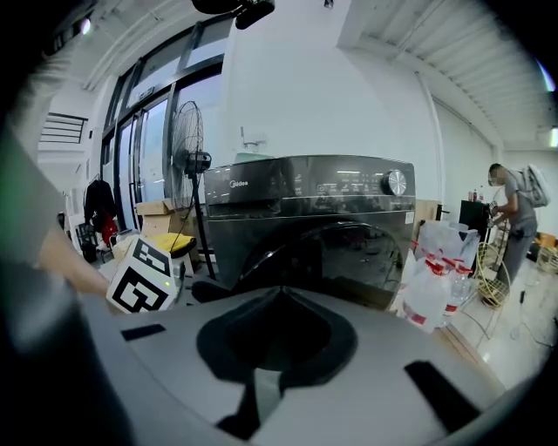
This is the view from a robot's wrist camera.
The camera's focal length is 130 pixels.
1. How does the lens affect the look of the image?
Fisheye distortion with dark corners
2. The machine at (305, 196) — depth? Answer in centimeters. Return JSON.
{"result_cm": 28.7}
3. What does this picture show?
A wide-angle view from a gripper facing a dark Midea washing machine in a white-walled room, with a standing fan, a cube with black-and-white markers, plastic bottles and a person wearing a backpack in the background.
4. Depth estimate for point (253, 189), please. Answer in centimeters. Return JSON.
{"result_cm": 29.7}
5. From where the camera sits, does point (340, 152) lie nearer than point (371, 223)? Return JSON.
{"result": false}
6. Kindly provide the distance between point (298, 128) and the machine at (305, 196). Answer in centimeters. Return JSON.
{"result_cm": 95.9}
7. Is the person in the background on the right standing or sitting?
Standing
